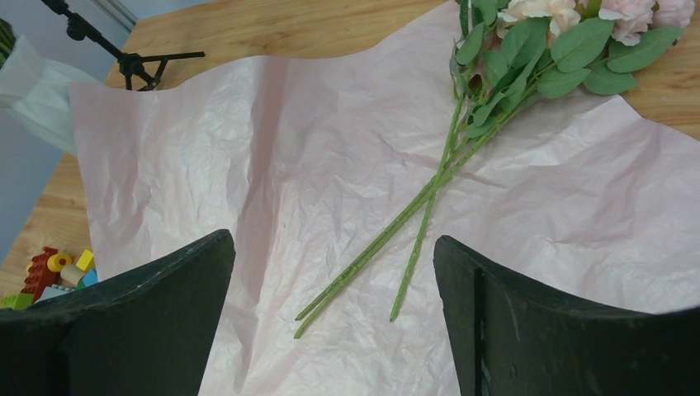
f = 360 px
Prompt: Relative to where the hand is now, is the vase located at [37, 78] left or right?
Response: Left for the vase located at [37, 78].

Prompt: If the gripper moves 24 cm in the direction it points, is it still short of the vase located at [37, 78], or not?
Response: No

